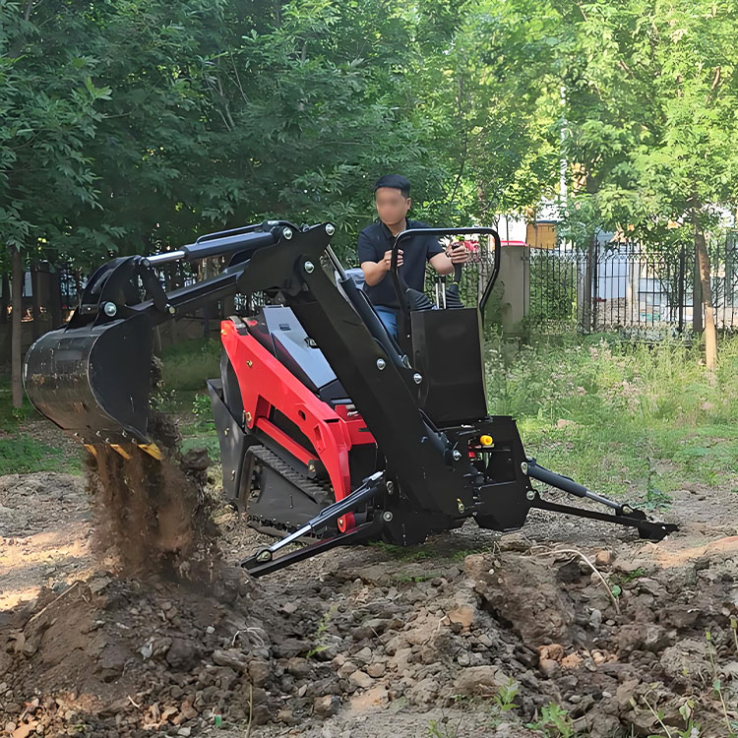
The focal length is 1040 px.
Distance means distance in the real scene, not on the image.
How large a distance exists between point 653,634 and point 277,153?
8065mm

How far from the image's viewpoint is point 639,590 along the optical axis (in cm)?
445

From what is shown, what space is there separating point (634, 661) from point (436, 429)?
5.59ft

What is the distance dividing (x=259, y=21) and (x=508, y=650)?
9.31 metres

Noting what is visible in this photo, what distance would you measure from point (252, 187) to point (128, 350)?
7614 millimetres

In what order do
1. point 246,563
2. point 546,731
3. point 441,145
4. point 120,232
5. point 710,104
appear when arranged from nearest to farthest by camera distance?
point 546,731
point 246,563
point 120,232
point 710,104
point 441,145

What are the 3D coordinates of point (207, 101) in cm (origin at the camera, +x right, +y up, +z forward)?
(-167, 276, 1080)

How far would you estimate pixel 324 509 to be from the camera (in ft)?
17.7

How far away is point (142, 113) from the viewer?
10078 millimetres

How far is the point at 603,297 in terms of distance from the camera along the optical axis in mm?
18828

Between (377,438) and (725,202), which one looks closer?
(377,438)

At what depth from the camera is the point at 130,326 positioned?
12.2 feet

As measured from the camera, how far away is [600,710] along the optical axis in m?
3.30

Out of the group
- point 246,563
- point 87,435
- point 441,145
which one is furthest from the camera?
point 441,145

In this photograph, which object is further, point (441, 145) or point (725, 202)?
point (441, 145)

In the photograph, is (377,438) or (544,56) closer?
(377,438)

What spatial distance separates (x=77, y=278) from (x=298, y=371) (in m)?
11.6

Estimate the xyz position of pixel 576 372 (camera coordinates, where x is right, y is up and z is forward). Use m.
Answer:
(2.32, -0.04, 11.70)

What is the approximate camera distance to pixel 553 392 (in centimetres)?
1088

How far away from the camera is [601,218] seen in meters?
14.3

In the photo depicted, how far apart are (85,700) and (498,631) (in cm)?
156

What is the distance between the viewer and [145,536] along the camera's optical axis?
4.25 metres

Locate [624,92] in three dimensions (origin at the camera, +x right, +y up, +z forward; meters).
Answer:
(3.27, 3.54, 13.35)
